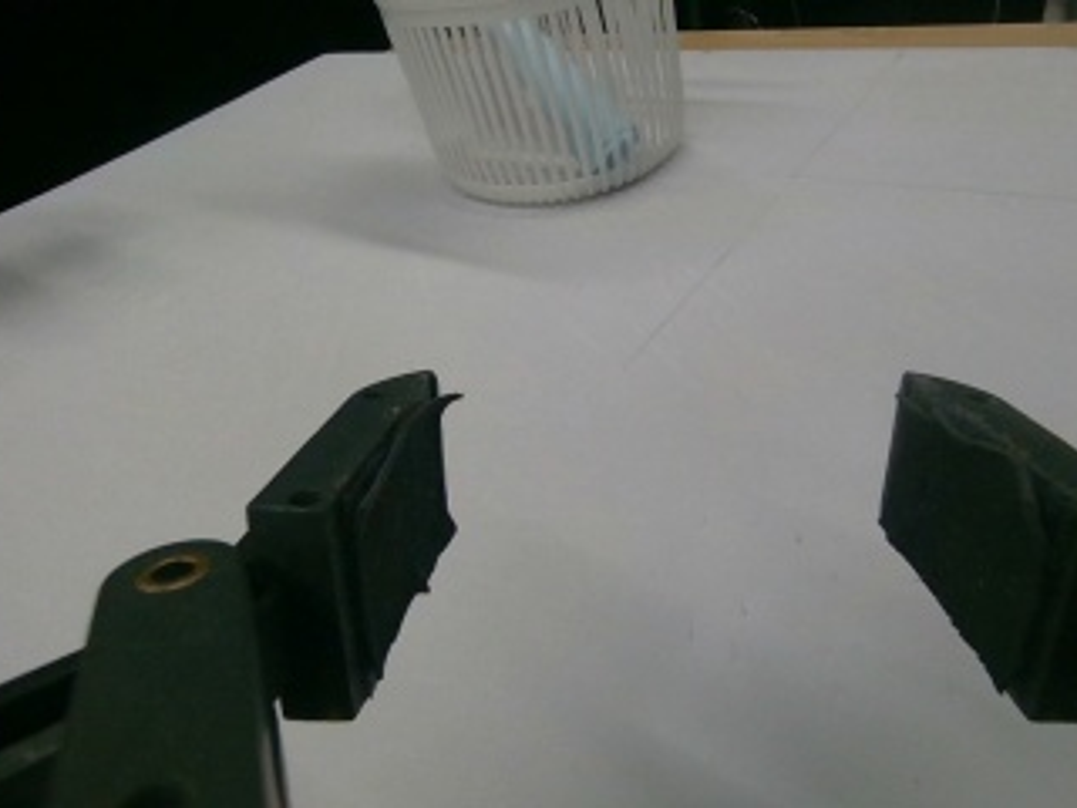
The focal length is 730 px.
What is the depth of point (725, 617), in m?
0.16
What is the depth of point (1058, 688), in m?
0.07
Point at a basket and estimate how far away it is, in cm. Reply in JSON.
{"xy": [543, 75], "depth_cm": 29.4}
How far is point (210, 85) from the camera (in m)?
0.71
